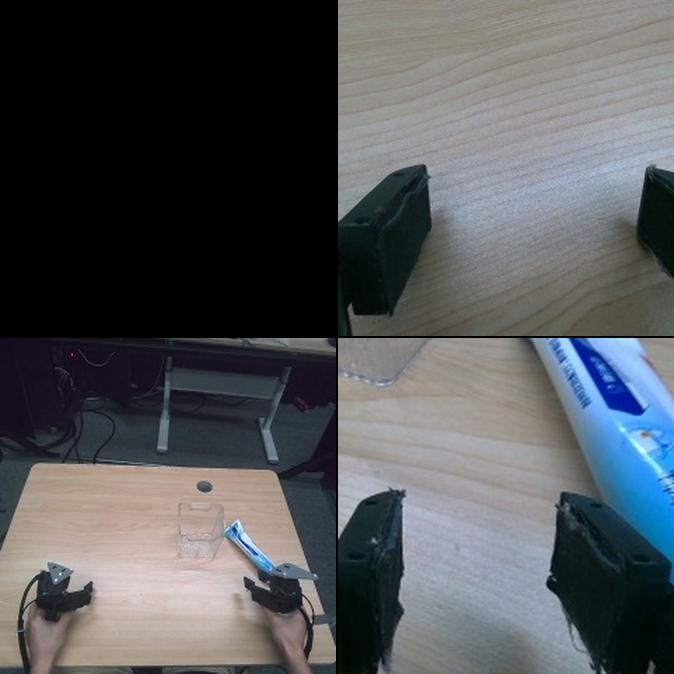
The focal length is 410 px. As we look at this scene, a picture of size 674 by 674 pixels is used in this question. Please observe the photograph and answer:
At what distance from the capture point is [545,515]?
15.6cm

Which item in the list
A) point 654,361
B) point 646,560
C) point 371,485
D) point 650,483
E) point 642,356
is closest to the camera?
point 646,560

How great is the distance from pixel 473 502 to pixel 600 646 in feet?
0.28

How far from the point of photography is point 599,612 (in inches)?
3.27

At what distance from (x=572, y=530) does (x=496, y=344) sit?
0.14 m

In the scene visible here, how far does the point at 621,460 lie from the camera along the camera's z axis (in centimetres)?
13.4

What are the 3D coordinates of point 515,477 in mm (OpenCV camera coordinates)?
(3, -11, 165)

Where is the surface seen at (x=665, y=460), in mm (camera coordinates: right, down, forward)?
(46, -13, 129)

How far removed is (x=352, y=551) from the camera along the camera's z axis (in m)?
0.07

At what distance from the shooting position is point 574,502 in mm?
99

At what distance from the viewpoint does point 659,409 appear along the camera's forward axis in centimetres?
14.5

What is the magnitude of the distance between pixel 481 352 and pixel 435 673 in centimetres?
15.2

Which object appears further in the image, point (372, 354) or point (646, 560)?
point (372, 354)

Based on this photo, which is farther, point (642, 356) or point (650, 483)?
point (642, 356)

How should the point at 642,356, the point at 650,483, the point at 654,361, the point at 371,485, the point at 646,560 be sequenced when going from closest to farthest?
the point at 646,560, the point at 650,483, the point at 371,485, the point at 642,356, the point at 654,361

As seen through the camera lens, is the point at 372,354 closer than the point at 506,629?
No

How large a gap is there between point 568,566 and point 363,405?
0.13 metres

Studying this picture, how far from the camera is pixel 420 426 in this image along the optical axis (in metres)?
0.17

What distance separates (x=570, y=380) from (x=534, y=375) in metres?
0.05

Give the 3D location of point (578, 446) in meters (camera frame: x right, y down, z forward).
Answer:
(0.029, -0.024, 0.176)

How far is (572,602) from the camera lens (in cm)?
9.5

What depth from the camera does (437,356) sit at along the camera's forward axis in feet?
0.66
